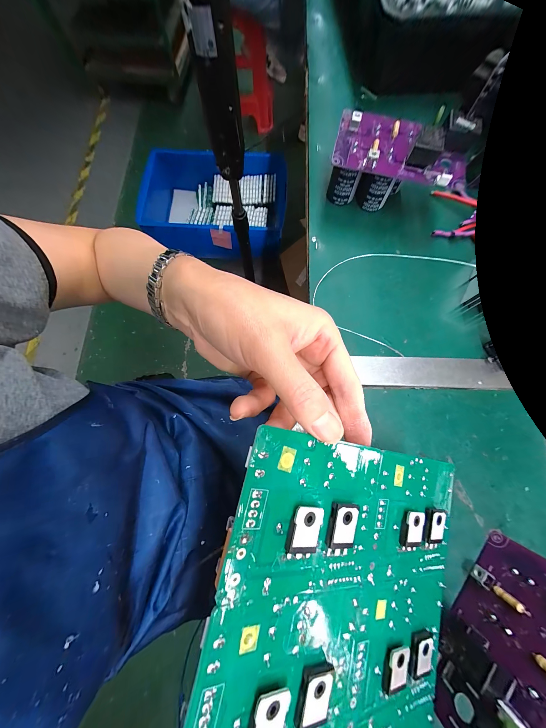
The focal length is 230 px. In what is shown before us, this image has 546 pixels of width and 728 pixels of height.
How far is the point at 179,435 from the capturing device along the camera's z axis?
313 millimetres

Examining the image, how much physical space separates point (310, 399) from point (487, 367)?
0.25m

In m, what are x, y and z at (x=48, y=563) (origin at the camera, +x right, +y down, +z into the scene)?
(-0.136, 0.121, 0.141)

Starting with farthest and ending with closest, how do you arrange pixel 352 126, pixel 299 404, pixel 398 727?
1. pixel 352 126
2. pixel 398 727
3. pixel 299 404

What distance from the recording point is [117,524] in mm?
185

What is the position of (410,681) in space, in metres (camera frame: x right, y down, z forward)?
(0.081, 0.187, 0.137)

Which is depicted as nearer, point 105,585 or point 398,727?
point 398,727

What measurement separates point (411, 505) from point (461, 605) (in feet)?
0.47

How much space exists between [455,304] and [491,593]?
10.48 inches

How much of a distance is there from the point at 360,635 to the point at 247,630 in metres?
0.07

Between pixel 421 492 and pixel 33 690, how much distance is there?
0.24m

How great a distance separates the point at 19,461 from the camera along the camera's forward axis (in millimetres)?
138

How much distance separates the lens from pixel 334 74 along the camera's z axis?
366 mm

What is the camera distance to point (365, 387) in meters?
0.24

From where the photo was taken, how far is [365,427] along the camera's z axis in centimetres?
13.4

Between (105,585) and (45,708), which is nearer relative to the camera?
(45,708)

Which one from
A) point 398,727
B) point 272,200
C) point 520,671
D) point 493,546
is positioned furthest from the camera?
point 272,200

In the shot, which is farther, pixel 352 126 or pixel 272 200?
pixel 272 200

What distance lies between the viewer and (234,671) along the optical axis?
0.09 meters

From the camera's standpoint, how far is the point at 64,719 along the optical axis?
13.6 cm

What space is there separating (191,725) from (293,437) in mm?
108

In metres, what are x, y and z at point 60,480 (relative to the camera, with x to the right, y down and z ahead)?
(-0.142, 0.078, 0.156)

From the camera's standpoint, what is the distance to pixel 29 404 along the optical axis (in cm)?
15.8
